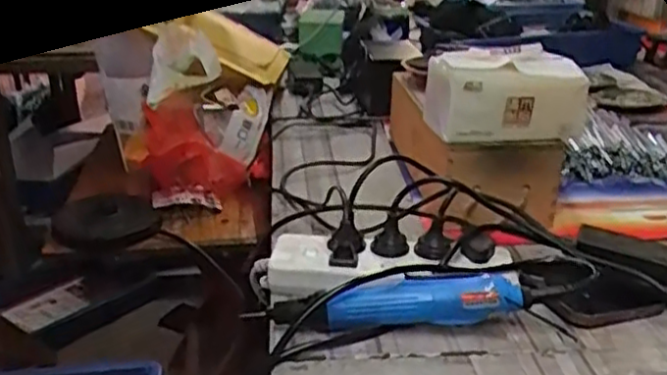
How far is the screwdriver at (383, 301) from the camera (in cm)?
60.2
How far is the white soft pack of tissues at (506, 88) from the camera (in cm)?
75.4
